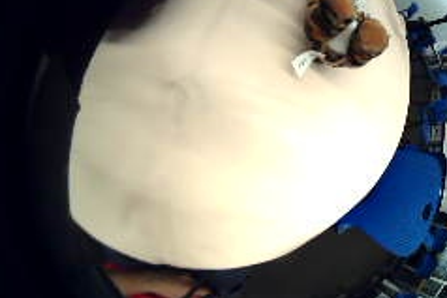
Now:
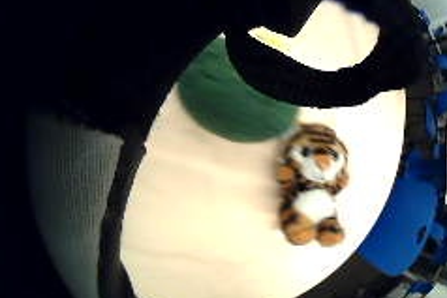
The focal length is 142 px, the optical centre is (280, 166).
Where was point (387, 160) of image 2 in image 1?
[393, 86]
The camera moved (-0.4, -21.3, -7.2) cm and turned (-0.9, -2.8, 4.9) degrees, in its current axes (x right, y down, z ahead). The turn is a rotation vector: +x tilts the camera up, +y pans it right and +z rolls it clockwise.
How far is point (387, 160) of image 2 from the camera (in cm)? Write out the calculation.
Match in image 1: (393, 86)
Lens distortion: too large to triangulate
Depth by eye ≈ 31.6 cm
